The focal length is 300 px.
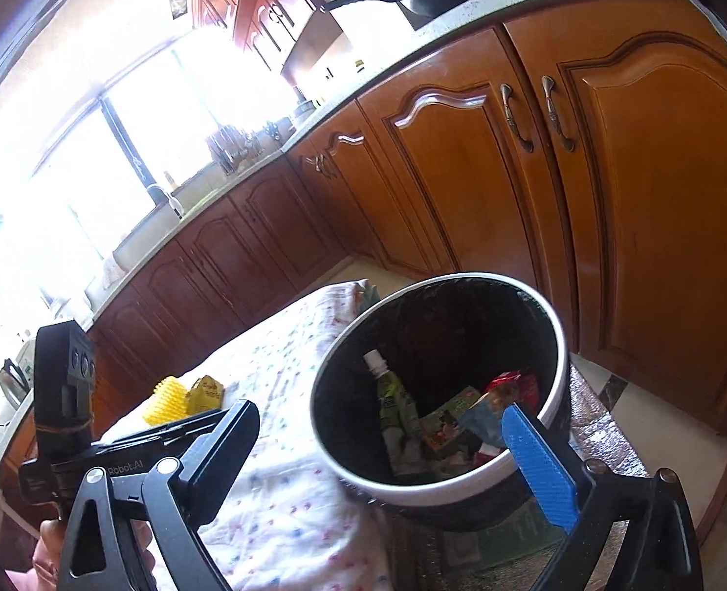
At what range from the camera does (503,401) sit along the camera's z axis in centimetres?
20.8

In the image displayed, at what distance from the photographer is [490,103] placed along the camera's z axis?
0.376 m

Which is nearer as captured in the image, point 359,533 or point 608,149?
point 359,533

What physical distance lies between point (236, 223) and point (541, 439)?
1.600 meters

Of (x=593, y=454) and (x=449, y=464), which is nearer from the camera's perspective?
(x=449, y=464)

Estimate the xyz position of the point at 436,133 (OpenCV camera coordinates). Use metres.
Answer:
(0.142, -0.327, 0.529)

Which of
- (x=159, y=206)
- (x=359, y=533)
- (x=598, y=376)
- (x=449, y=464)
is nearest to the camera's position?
(x=359, y=533)

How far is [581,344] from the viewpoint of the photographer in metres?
0.536

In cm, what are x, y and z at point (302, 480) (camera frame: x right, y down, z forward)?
(-4.9, 14.3, 20.0)

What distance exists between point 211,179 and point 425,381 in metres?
1.926

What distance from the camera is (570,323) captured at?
541mm

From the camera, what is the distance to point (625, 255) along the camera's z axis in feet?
1.104

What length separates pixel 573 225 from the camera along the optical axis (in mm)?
402

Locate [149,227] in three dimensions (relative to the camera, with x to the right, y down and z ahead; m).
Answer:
(-1.434, -0.480, 1.614)

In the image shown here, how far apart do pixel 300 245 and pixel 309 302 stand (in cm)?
124.2

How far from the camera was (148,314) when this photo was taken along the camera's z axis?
1.341 m

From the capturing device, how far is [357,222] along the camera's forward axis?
1.269 metres

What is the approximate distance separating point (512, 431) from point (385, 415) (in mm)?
179

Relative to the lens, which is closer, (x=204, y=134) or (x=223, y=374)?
(x=223, y=374)

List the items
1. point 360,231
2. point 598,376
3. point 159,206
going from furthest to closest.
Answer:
1. point 159,206
2. point 360,231
3. point 598,376

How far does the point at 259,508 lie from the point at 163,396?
0.235m

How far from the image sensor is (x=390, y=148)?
0.692m

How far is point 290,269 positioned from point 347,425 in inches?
57.96
